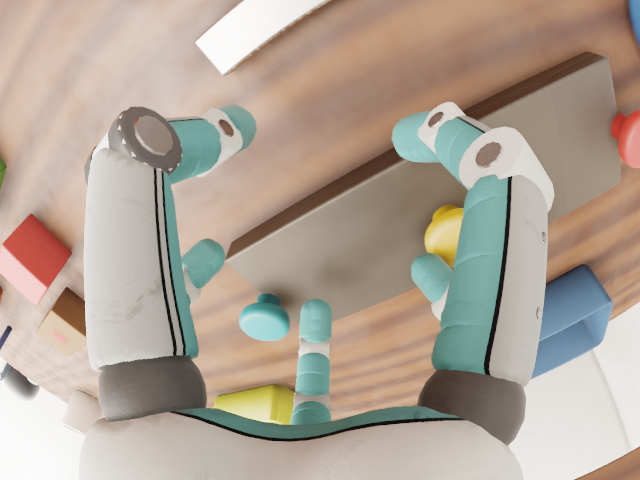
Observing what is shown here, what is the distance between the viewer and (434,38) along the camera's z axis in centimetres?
12.4

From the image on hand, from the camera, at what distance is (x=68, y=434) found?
108.85 inches

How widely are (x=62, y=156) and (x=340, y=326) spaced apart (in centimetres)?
26.0

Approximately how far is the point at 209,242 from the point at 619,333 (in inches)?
60.77

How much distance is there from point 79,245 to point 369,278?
24.0cm

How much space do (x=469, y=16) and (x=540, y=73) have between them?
0.167ft

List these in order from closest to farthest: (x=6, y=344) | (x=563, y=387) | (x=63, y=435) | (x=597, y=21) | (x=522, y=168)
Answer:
(x=522, y=168)
(x=597, y=21)
(x=6, y=344)
(x=563, y=387)
(x=63, y=435)

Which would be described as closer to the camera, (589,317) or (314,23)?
(314,23)

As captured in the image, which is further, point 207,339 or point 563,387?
point 563,387

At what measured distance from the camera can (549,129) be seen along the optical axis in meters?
0.13

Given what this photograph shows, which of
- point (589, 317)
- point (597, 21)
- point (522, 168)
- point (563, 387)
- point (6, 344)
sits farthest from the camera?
point (563, 387)

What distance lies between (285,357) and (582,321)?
32.1 centimetres

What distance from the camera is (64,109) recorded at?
5.61 inches

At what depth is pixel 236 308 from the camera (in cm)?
25.4

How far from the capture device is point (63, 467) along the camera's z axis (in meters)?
2.41

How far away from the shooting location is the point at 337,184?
0.17 metres

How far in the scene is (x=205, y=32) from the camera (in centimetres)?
11.4

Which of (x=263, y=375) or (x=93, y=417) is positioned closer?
(x=263, y=375)

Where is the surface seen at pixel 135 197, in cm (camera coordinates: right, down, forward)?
(-3.2, -0.7, 4.8)

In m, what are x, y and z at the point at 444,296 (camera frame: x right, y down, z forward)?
(0.058, 0.026, 0.137)

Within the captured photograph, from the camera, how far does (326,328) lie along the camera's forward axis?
0.552 feet

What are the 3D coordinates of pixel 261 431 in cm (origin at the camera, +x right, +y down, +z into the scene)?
(-0.9, 2.9, 4.2)

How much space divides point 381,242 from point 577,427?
1.84m
